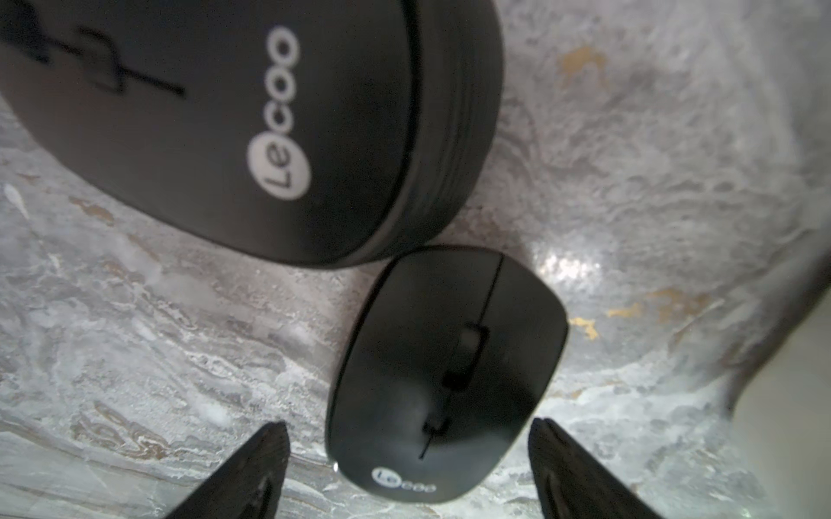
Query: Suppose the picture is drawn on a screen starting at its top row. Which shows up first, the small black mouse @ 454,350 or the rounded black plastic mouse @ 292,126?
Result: the rounded black plastic mouse
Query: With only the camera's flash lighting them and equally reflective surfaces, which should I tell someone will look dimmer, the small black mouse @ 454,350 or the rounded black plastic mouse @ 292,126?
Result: the small black mouse
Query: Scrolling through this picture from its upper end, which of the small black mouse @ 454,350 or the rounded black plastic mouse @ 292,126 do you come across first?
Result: the rounded black plastic mouse
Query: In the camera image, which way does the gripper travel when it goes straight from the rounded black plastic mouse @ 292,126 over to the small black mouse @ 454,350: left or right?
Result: right
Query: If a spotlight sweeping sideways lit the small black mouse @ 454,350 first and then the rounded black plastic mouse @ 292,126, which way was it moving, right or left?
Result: left
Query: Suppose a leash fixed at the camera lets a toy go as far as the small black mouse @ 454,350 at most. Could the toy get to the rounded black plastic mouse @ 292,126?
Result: yes
